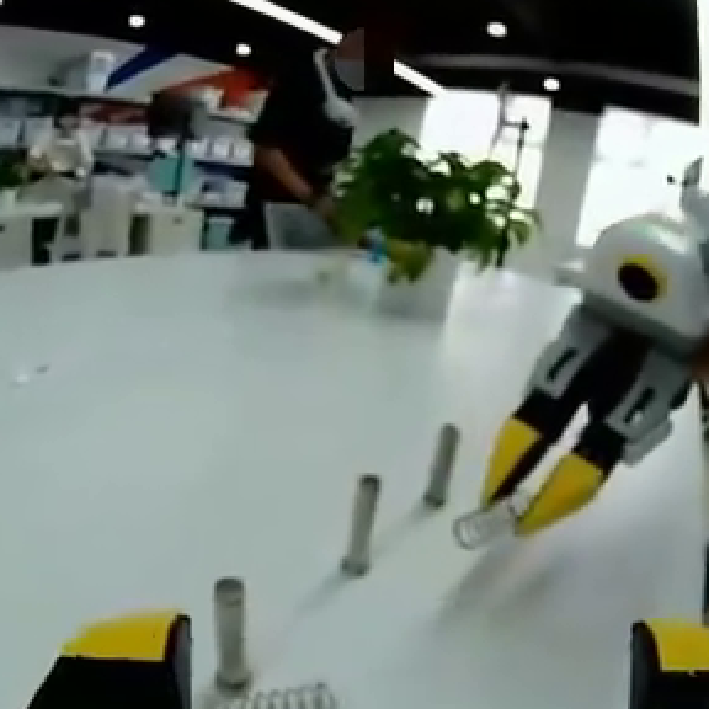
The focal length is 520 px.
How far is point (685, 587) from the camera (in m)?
0.30
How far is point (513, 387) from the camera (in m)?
0.63
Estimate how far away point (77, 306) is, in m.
0.65
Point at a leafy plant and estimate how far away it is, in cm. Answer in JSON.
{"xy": [422, 200], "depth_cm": 85.2}
